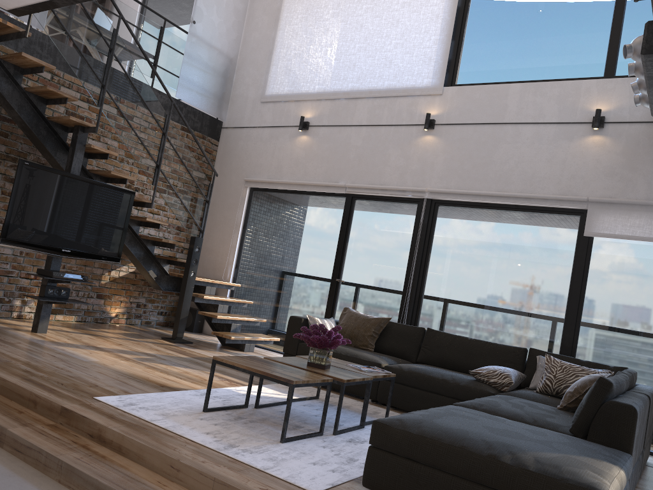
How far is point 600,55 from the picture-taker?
5453mm

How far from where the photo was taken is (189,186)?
640cm

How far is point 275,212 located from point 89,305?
2.51 meters

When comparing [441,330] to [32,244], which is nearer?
[32,244]

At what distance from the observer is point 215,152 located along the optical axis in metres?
7.98

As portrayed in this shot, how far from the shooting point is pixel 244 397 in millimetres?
4116

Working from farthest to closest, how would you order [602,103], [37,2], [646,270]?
[602,103]
[646,270]
[37,2]

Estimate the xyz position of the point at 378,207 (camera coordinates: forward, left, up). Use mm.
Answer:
(6553, -602, 533)

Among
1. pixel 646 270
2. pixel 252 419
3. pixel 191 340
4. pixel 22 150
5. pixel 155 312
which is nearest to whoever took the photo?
pixel 252 419

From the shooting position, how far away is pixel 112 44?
5399 millimetres

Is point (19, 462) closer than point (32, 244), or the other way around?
point (19, 462)

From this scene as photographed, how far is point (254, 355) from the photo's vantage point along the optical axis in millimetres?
6436

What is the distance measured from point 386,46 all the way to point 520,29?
5.04 feet

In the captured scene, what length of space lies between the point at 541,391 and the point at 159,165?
4.27m

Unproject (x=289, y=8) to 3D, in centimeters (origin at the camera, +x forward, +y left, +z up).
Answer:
(765, 50, 331)

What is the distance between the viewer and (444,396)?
4477 millimetres

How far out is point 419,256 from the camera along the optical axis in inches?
241

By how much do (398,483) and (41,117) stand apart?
482 cm

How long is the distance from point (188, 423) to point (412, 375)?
207 cm

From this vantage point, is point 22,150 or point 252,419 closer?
point 252,419

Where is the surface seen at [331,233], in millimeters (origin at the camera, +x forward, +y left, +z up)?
(6831, -58, 248)

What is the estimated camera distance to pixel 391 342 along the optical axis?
554 cm

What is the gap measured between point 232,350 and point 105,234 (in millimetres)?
1922
